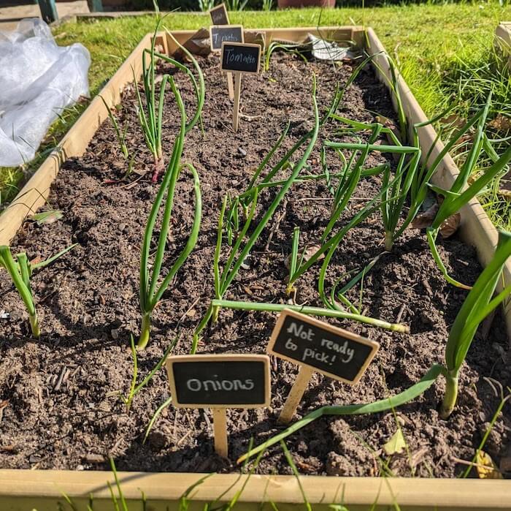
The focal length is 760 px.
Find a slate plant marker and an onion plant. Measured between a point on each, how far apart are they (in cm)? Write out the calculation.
Slate plant marker: at (317, 353), depth ≈ 61.9 cm
Onion plant: at (255, 234), depth ≈ 70.7 cm
Difference across the image ≈ 11.2 cm
Depth difference = 70.7 − 61.9 = 8.8 cm
Straight-line distance = √(difference across the image² + depth difference²) = √(11.2² + 8.8²) = 14.2 cm
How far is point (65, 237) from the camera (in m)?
0.909
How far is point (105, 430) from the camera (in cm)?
68.9
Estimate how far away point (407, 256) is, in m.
0.849
